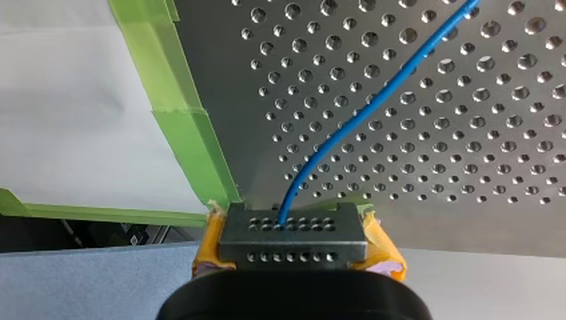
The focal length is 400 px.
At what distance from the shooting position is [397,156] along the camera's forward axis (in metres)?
0.282

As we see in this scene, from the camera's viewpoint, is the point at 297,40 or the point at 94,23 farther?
the point at 94,23

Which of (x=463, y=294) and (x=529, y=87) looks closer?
(x=529, y=87)

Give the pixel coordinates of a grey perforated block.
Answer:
(294, 234)

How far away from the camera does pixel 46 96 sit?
1.054ft

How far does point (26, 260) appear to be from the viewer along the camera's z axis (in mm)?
432

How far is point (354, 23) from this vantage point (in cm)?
22.0

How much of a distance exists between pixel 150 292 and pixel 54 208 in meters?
0.145

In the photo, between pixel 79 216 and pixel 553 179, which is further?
pixel 79 216

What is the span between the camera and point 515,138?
249 millimetres

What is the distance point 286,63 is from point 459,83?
10.2cm

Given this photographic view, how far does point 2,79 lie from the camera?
0.321 m

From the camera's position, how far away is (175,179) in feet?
1.175

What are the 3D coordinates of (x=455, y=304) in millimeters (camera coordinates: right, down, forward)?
(272, 212, 641)

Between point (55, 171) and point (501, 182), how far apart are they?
1.290 feet

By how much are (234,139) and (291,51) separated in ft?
0.297

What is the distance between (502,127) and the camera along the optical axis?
0.806ft

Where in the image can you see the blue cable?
(373, 106)

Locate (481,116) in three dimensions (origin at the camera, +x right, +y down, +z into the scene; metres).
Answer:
(0.119, -0.033, 0.244)
